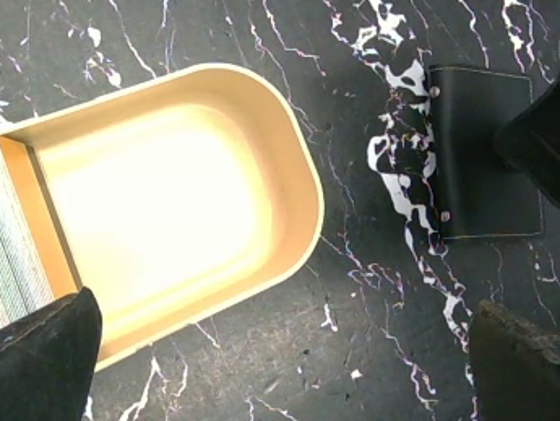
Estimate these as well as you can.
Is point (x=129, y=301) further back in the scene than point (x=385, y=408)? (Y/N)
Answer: N
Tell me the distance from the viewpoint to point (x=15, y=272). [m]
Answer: 0.228 m
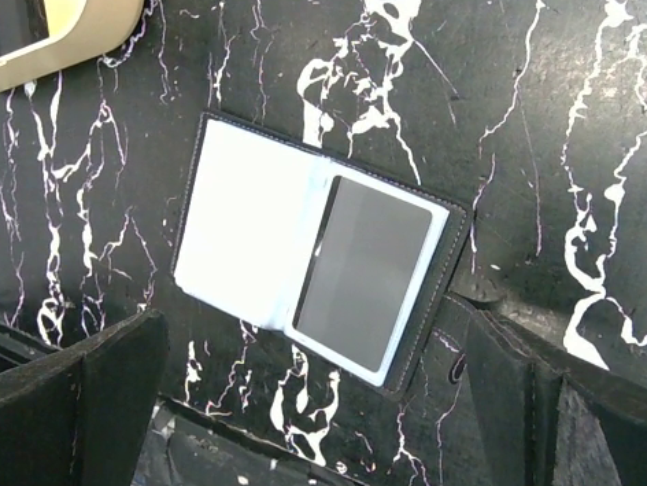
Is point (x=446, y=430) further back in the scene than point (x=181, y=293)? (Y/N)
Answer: N
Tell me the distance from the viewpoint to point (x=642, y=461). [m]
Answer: 0.064 m
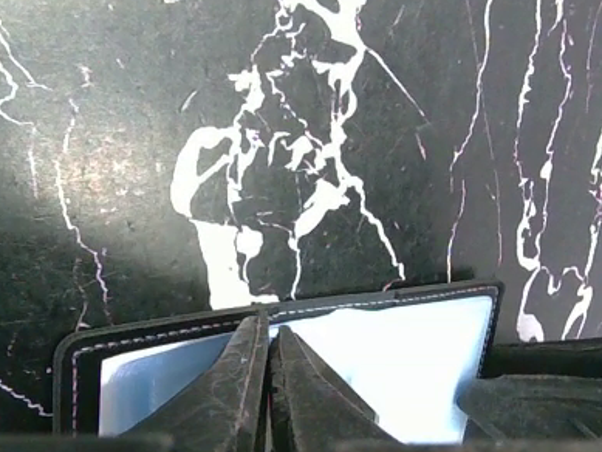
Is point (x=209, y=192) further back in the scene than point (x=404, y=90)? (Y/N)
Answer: N
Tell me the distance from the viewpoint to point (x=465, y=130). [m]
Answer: 0.191 m
